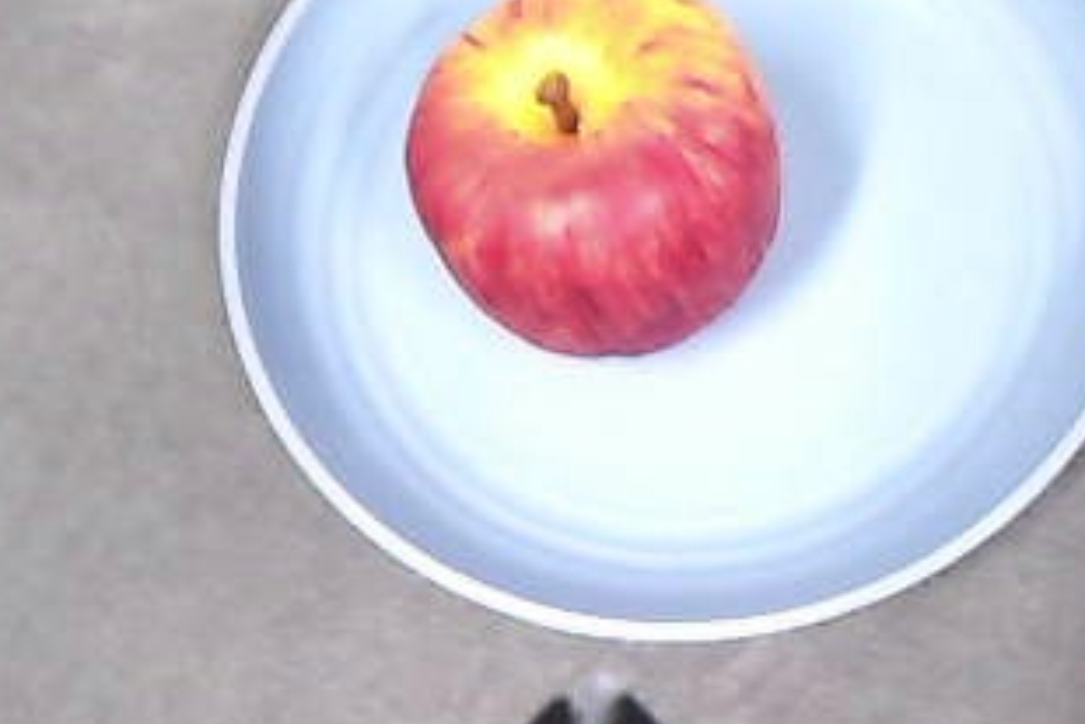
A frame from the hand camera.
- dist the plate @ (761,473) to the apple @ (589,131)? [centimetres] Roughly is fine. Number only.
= 9
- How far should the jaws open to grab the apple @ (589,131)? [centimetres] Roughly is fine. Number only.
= 7
